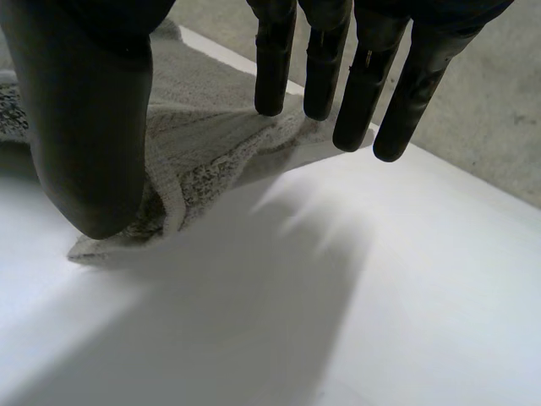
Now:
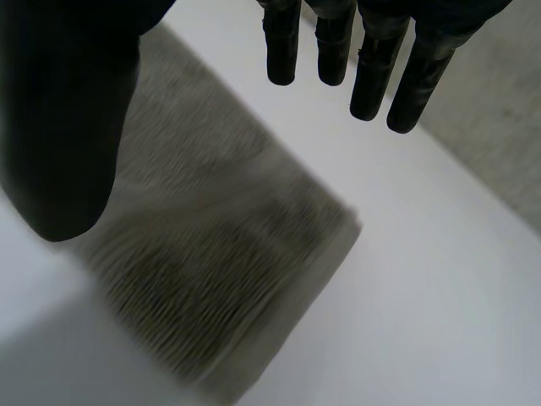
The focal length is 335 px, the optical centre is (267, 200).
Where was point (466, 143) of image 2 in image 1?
[483, 160]
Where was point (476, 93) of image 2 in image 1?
[479, 107]
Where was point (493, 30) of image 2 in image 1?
[479, 44]
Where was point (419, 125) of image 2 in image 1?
[429, 152]
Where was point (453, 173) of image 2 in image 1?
[484, 194]
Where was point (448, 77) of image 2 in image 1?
[445, 98]
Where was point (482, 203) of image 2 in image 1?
[526, 219]
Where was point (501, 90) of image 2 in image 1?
[505, 98]
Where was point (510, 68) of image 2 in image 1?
[509, 75]
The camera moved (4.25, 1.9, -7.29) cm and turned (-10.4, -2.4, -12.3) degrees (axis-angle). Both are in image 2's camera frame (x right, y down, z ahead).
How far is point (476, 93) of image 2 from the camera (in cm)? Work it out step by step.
Same point in image 1: (479, 107)
Lens distortion: small
Without the rotation = (479, 107) rotated by (10.4, 2.4, 12.3) degrees = (536, 89)
Disparity in x = 536 - 476 = 60 px
Pixels from centre = 536 - 267 = 269 px
Depth = (focal length * move right - pixels from centre * move ahead) / disparity = (335 * 4.25 - 269 * (-7.29)) / 60 = (1423.75 - (-1961.01)) / 60 = 3384.76 / 60 = 56.4 cm
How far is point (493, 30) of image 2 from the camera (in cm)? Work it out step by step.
Same point in image 1: (479, 44)
Lens distortion: small
Without the rotation = (479, 44) rotated by (10.4, 2.4, 12.3) degrees = (561, 16)
Disparity in x = 561 - 493 = 68 px
Pixels from centre = 561 - 267 = 294 px
Depth = (focal length * move right - pixels from centre * move ahead) / disparity = (335 * 4.25 - 294 * (-7.29)) / 68 = (1423.75 - (-2143.26)) / 68 = 3567.01 / 68 = 52.5 cm
